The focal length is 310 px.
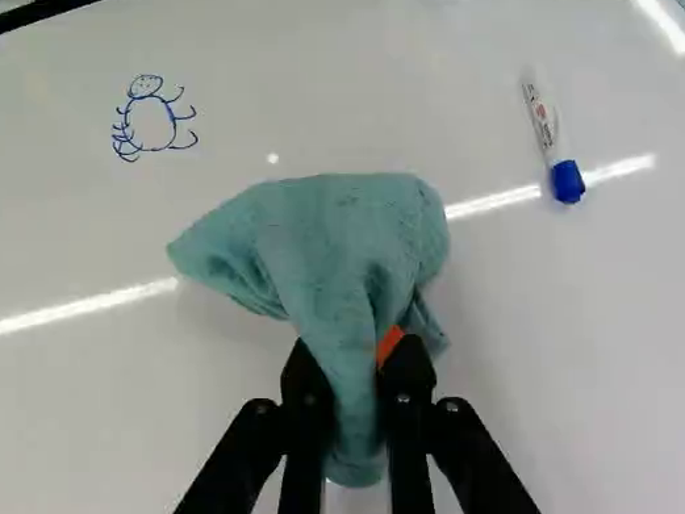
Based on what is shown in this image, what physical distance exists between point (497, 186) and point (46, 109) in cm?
40.6

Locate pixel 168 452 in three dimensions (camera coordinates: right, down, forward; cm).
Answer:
(-10.8, 12.3, 19.1)

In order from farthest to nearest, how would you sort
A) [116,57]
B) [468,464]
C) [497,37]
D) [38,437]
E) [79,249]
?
[116,57]
[497,37]
[79,249]
[38,437]
[468,464]

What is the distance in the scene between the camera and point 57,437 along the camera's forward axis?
7.87 inches

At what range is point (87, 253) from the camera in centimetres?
24.6

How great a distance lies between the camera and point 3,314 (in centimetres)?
23.4

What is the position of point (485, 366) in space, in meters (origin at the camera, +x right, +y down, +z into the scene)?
(0.091, 0.070, 0.193)

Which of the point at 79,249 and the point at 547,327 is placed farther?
the point at 79,249

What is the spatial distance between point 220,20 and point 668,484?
0.51m

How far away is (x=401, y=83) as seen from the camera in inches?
10.99

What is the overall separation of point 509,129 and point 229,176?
229 millimetres

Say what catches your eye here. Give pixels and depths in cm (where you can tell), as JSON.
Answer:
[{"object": "blue doodle", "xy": [154, 122], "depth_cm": 28.6}, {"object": "towel", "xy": [342, 243]}, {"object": "blue-capped marker", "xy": [546, 138], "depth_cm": 23.8}]

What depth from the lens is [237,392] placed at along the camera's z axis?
7.90 inches

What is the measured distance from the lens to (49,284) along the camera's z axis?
0.785 ft

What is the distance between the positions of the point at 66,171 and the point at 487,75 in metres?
0.37

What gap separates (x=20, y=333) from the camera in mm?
228

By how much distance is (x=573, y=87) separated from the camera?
26.3 centimetres

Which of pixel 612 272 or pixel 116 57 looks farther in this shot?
pixel 116 57
